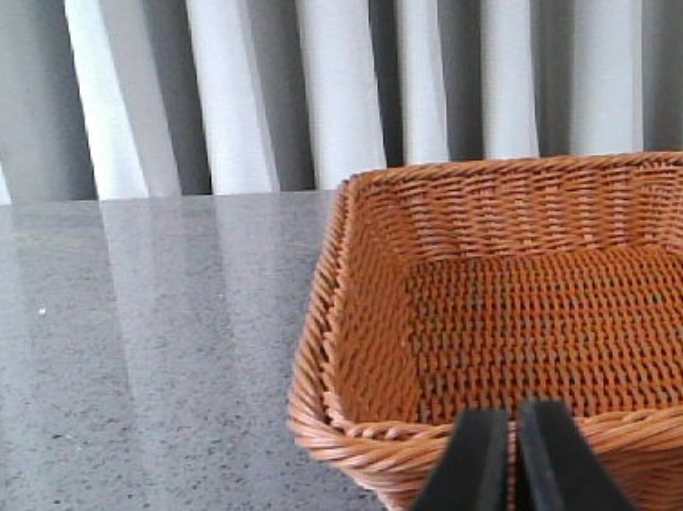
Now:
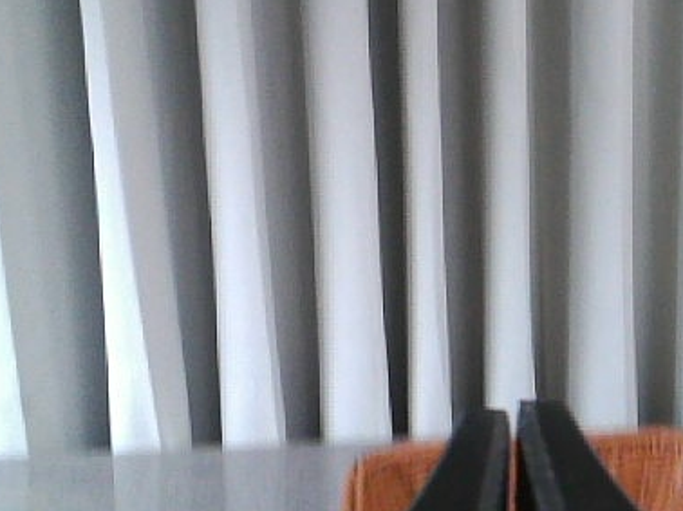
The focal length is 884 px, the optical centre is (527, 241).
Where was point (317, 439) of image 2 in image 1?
[311, 187]
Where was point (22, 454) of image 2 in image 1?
[4, 199]
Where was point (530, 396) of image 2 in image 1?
[531, 138]
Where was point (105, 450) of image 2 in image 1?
[92, 198]
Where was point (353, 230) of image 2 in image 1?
out of view
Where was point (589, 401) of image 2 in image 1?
[593, 144]
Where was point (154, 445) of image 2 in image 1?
[141, 190]
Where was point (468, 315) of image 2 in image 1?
[463, 52]
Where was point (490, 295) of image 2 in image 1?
[486, 27]
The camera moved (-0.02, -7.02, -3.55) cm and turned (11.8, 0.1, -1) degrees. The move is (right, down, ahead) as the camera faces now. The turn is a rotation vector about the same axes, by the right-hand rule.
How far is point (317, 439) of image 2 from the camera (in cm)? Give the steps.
Same point in image 1: (311, 187)
Lens distortion: small
With the camera's turn undone = (311, 187) rotated by (-11.8, -0.1, 1) degrees = (307, 366)
Parallax in y = 366 - 439 = -73 px
Pixels from centre = 366 - 241 = 125 px
Depth = (focal length · move down - pixels from centre · move ahead) / parallax = (884 · (-7.02) - 125 · (-3.55)) / (-73) = (-6205.68 - (-443.75)) / (-73) = -5761.93 / (-73) = 78.9 cm
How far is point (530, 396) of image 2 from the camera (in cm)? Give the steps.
Same point in image 1: (531, 138)
Lens distortion: small
With the camera's turn undone = (531, 138) rotated by (-11.8, -0.1, 1) degrees = (530, 321)
Parallax in y = 321 - 396 = -75 px
Pixels from centre = 321 - 241 = 80 px
Depth = (focal length · move down - pixels from centre · move ahead) / parallax = (884 · (-7.02) - 80 · (-3.55)) / (-75) = (-6205.68 - (-284)) / (-75) = -5921.68 / (-75) = 79.0 cm
